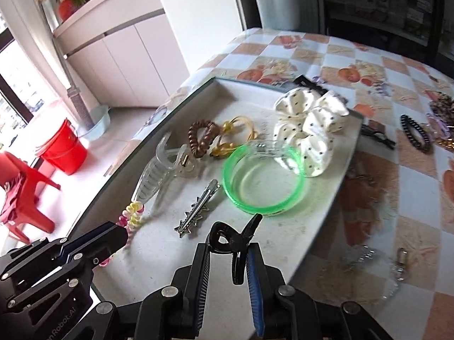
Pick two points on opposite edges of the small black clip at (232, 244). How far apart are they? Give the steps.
Real span: about 2.4 cm
Edges: (207, 237), (247, 249)
Apparent span = sqrt((247 - 207)^2 + (249 - 237)^2) = 42 px
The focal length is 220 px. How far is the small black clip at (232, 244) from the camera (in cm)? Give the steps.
Distance = focal length * real span / apparent span = 220 * 2.4 / 42 = 12.6 cm
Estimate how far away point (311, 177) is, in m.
0.196
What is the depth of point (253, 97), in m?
0.264
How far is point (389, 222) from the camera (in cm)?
16.5
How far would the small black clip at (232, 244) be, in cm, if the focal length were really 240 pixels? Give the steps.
Distance = focal length * real span / apparent span = 240 * 2.4 / 42 = 13.7 cm
